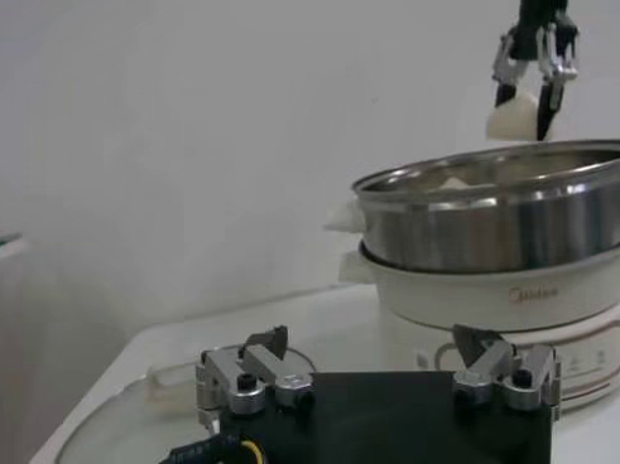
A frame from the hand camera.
the surface at (320, 329) camera distance = 0.64 m
depth at the surface at (609, 276) = 0.32 m
the surface at (402, 222) distance from viewpoint = 0.36 m
viewer distance to the surface at (448, 88) = 0.71 m
